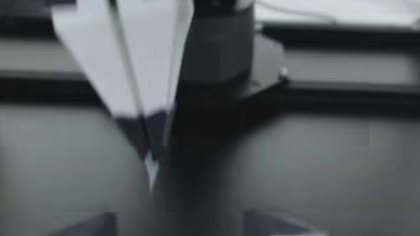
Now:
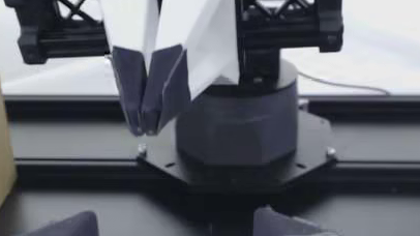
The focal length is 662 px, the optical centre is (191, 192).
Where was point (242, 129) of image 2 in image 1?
[203, 49]
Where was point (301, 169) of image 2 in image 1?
[256, 87]
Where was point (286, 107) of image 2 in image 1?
[243, 31]
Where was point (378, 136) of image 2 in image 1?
[326, 60]
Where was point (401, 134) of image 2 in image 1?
[347, 59]
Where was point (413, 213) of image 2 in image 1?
[356, 130]
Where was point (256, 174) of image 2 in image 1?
[214, 92]
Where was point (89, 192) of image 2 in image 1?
[55, 106]
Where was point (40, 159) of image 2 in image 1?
[6, 74]
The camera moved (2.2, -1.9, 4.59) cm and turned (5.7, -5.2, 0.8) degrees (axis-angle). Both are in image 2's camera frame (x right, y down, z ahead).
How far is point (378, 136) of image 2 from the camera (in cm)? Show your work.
Match in image 1: (326, 60)
Lens distortion: small
Corrected for the turn = (326, 60) rotated by (-5.7, 5.2, -0.8) degrees = (386, 123)
Parallax in y = 123 - 136 = -13 px
Pixels from centre = 123 - 192 = -69 px
Depth = (focal length · move down - pixels from centre · move ahead) / parallax = (662 · (-1.9) - (-69) · 4.59) / (-13) = (-1257.8 - (-316.71)) / (-13) = -941.09 / (-13) = 72.4 cm
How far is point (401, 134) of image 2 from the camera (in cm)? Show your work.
Match in image 1: (347, 59)
Lens distortion: small
Corrected for the turn = (347, 59) rotated by (-5.7, 5.2, -0.8) degrees = (408, 121)
Parallax in y = 121 - 134 = -13 px
Pixels from centre = 121 - 192 = -71 px
Depth = (focal length · move down - pixels from centre · move ahead) / parallax = (662 · (-1.9) - (-71) · 4.59) / (-13) = (-1257.8 - (-325.89)) / (-13) = -931.91 / (-13) = 71.7 cm
